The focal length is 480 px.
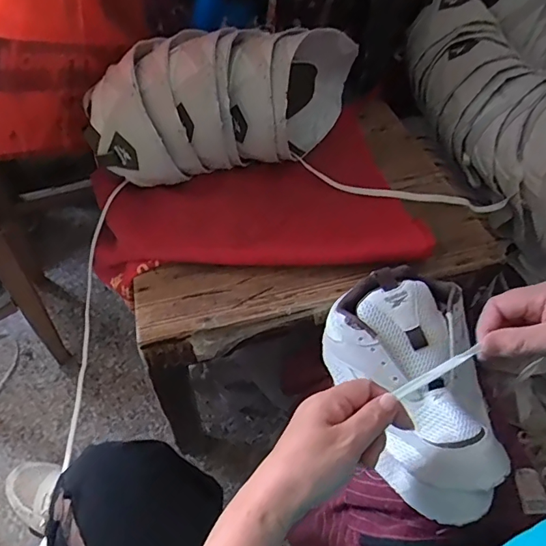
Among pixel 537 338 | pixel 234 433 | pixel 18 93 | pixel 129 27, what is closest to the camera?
pixel 537 338

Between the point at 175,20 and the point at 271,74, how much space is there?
27.7cm

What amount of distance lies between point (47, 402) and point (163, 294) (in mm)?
546

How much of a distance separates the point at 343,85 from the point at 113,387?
2.206 feet

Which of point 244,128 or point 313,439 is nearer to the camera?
point 313,439

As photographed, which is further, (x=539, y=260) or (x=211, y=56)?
(x=539, y=260)

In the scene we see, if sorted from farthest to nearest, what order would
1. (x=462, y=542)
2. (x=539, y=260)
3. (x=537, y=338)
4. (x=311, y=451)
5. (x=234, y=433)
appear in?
(x=234, y=433) > (x=539, y=260) > (x=462, y=542) > (x=537, y=338) > (x=311, y=451)

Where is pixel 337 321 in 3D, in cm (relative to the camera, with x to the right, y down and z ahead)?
(6.3, 4.7, 47.0)

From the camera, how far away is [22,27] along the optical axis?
44.6 centimetres

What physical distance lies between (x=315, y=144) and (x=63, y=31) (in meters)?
0.32

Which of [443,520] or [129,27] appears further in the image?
[129,27]

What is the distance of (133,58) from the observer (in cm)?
51.2

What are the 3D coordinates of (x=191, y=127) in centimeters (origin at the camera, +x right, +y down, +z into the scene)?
(-8.8, -15.8, 52.2)

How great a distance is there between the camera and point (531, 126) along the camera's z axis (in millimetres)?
574

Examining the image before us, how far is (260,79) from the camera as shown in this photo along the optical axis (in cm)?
51.5

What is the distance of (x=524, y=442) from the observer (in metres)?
0.83

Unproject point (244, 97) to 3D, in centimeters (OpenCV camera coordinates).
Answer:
(-3.1, -19.0, 52.0)

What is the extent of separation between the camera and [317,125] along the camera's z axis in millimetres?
651

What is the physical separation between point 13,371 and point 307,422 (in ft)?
2.61

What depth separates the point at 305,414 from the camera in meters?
0.36

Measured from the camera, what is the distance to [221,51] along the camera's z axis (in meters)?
0.51

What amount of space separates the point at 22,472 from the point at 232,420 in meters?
0.36

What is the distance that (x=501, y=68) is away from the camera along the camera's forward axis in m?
0.58
